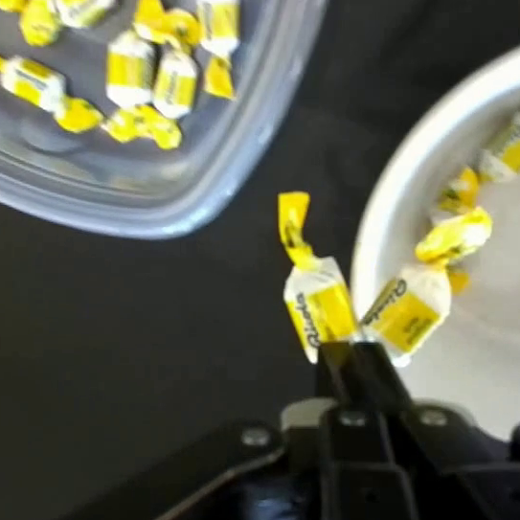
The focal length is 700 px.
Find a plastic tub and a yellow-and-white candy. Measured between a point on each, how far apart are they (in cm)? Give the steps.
Plastic tub: at (114, 189), depth ≈ 27.6 cm
Yellow-and-white candy: at (131, 52), depth ≈ 27.9 cm
Offset in the image plane ≈ 5.5 cm
Depth offset = 27.9 − 27.6 = 0.3 cm
Distance = √(offset in the image plane² + depth offset²) = √(5.5² + 0.3²) = 5.5 cm
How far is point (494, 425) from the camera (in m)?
0.27
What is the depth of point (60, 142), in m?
0.30
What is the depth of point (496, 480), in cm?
10.1
